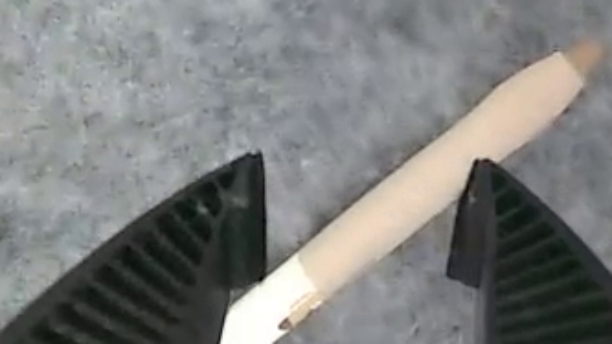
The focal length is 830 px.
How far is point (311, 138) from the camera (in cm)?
16.3
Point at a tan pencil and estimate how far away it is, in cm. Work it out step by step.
Position in the image: (438, 179)
Endpoints: (375, 187), (413, 232)
Apparent span = √((413 − 375)² + (232 − 187)²) = 59 px
Actual span ≈ 1.1 cm
Distance from the camera = focal length × actual span / apparent span = 830 × 1.1 / 59 = 15.5 cm
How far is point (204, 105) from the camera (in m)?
0.166
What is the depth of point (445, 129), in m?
0.159
